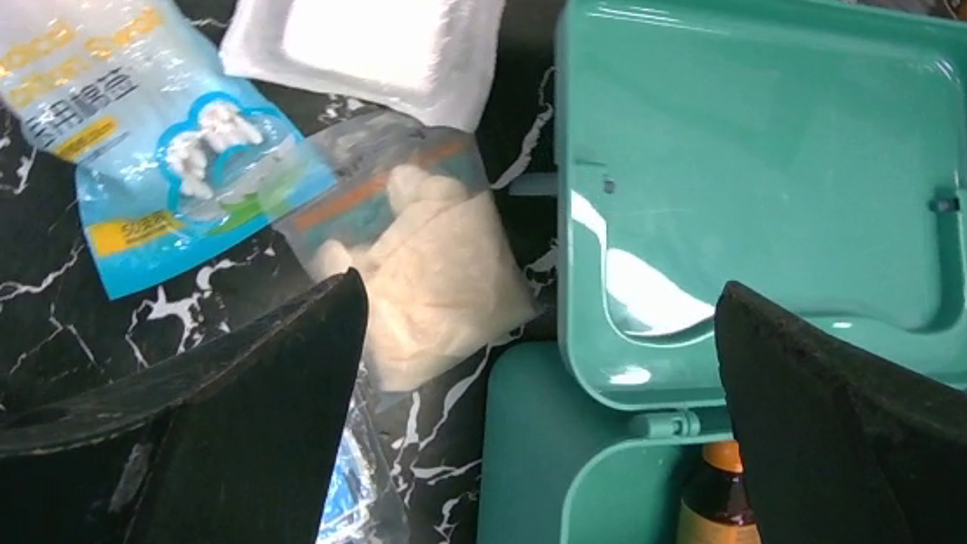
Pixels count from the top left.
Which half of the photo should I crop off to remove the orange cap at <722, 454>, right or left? right
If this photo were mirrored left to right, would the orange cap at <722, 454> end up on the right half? no
